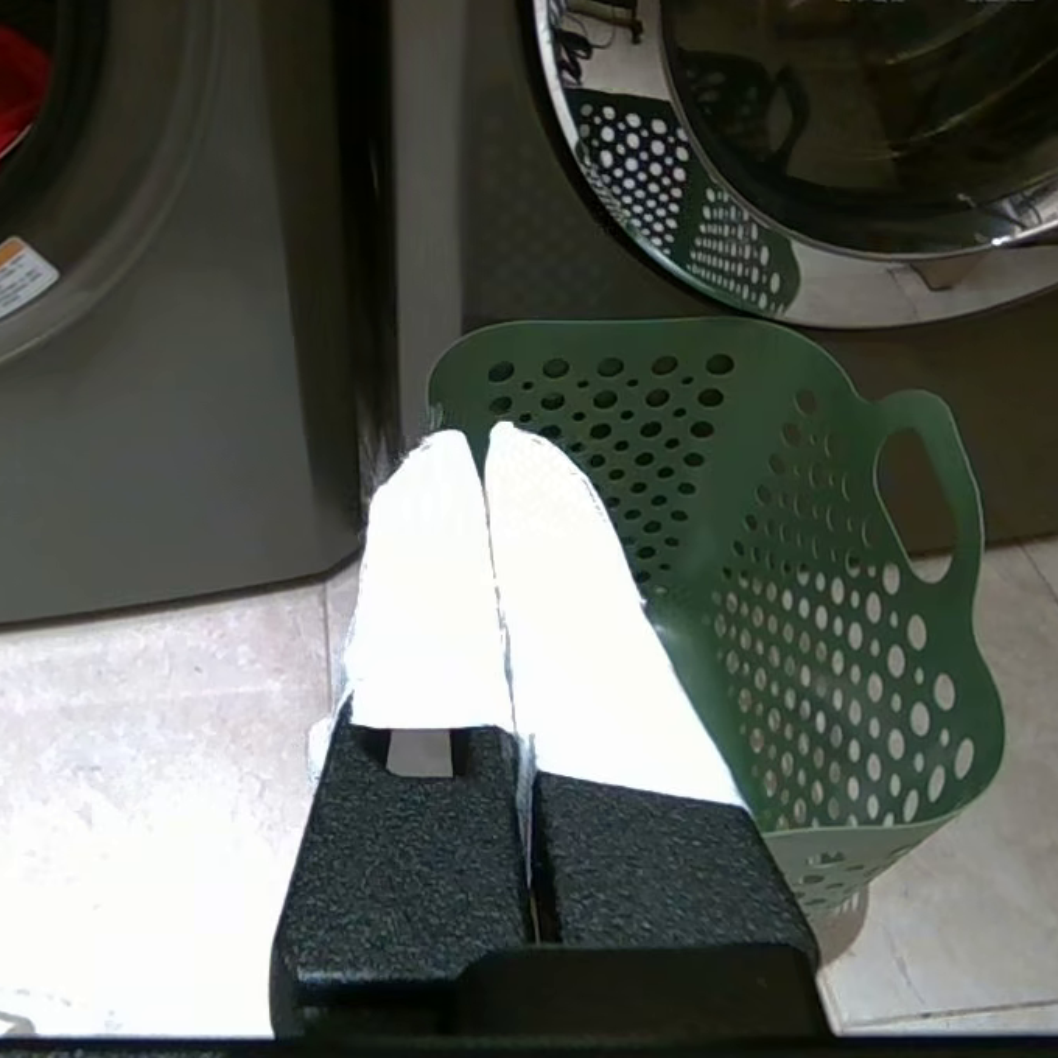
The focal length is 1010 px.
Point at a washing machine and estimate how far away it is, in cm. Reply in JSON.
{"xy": [957, 150], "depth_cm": 62.3}
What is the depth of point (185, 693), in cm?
84.6
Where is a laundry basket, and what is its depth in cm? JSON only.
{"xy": [722, 433], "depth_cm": 75.3}
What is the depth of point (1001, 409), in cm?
78.5
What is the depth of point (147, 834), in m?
0.764
